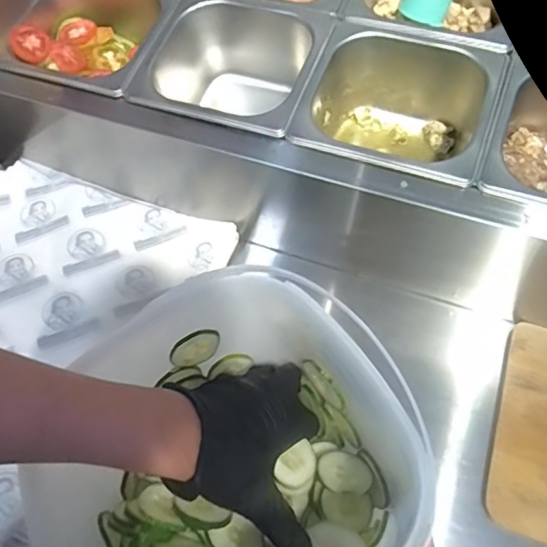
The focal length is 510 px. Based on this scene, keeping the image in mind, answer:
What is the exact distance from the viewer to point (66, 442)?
28.7 cm

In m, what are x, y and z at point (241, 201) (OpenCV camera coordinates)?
(-0.037, -0.085, 0.600)

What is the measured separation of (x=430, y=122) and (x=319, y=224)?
6.73 inches

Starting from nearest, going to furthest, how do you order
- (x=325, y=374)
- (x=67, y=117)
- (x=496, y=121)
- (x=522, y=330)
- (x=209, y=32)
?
(x=325, y=374)
(x=496, y=121)
(x=522, y=330)
(x=209, y=32)
(x=67, y=117)

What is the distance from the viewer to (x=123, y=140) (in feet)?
2.11

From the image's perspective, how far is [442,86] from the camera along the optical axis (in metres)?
0.55

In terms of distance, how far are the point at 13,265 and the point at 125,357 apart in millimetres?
284

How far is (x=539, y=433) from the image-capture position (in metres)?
0.47

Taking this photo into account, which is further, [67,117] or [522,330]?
[67,117]

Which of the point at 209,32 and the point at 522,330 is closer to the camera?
the point at 522,330

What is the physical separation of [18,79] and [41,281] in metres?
0.22

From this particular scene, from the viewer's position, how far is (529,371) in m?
0.50

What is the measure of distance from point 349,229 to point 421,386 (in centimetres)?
18.7

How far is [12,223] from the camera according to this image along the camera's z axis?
61.3cm

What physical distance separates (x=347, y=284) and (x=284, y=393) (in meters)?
0.21

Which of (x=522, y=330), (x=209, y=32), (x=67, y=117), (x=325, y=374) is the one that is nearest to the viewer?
(x=325, y=374)

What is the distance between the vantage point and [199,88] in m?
0.65

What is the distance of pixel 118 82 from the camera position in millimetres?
531

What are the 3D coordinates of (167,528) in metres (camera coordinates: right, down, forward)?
(-0.075, 0.182, 0.367)

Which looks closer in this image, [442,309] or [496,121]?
[496,121]

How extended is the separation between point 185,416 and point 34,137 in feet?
1.69

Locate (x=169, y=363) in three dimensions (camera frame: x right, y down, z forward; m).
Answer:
(-0.083, 0.072, 0.409)

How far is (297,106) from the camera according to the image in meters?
0.50
